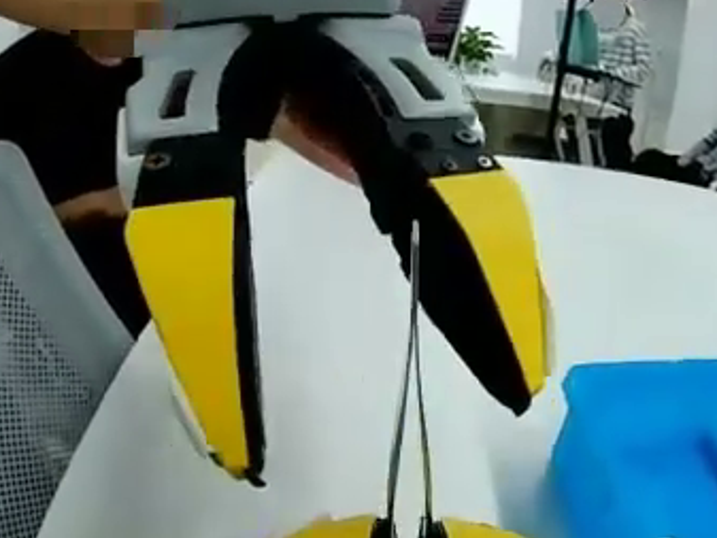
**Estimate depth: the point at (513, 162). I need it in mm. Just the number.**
642

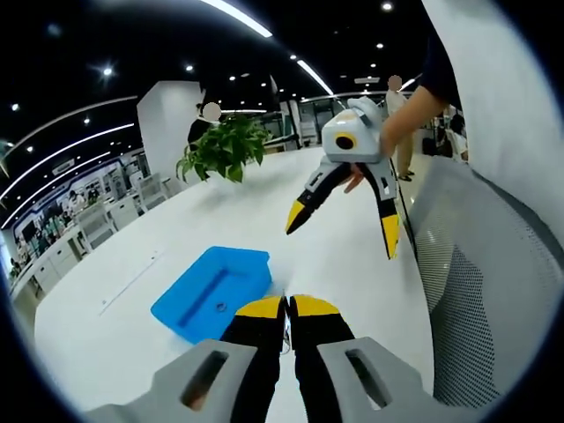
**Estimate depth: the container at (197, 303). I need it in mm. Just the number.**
247

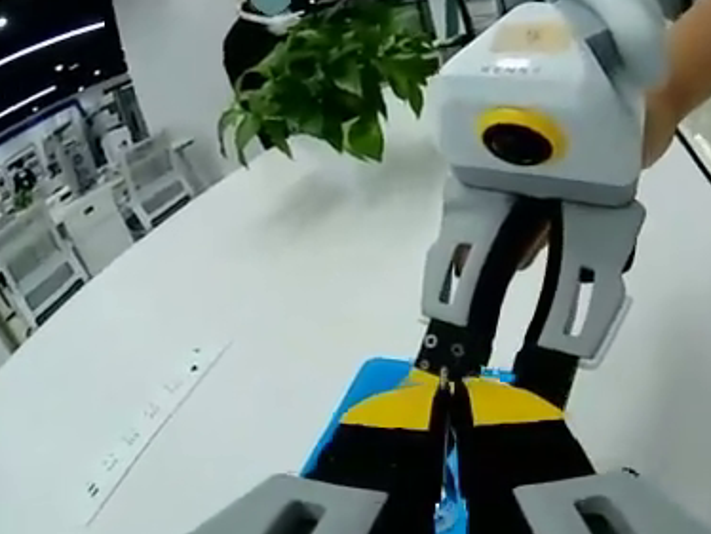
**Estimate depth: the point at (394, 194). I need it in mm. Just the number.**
645

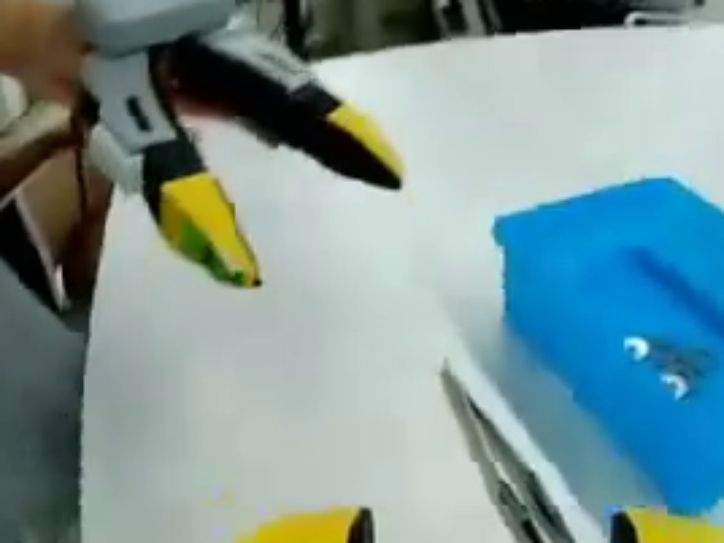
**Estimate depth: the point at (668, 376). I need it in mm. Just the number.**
235

